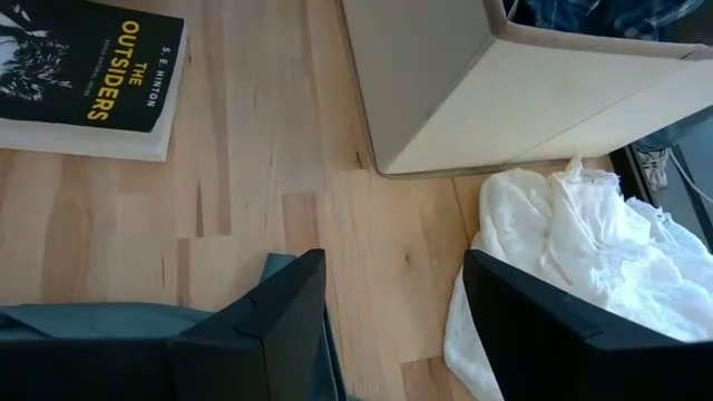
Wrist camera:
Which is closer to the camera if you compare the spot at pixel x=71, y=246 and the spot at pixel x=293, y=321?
the spot at pixel x=293, y=321
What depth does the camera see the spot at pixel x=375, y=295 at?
~12.7 in
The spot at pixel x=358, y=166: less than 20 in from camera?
yep
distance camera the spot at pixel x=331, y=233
~13.0 in
